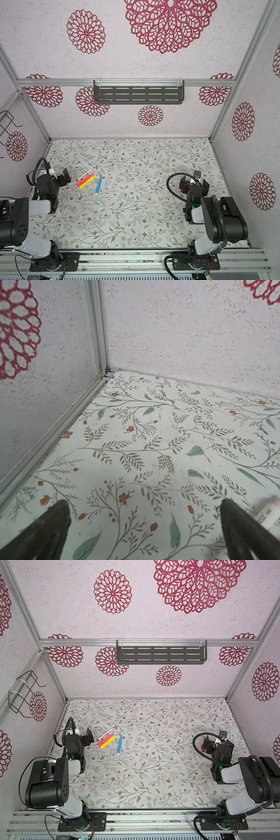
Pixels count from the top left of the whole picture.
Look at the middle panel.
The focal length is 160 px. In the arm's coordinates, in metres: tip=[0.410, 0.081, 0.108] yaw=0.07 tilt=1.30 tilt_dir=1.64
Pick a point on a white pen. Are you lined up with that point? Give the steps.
White pen: pixel (269, 514)
Going straight down, the gripper lands at: (142, 550)
Error right in the image ≈ 0.148 m
Error up in the image ≈ 0.029 m
Image right, in the arm's axes = (cos(yaw), sin(yaw)) = (cos(0.07), sin(0.07)) = (0.998, 0.070)
Image up, in the arm's axes = (-sin(yaw), cos(yaw)) = (-0.070, 0.998)
Move = error right * image right + error up * image up = 0.148 * (0.998, 0.070) + 0.029 * (-0.070, 0.998) = (0.146, 0.039) m
Target = tip + move = (0.410, 0.081) + (0.146, 0.039) = (0.556, 0.120) m
Distance to move = sqrt(0.146^2 + 0.039^2) = 0.151 m
Lined up (within 0.02 m)? 0.151 >= 0.02, so no
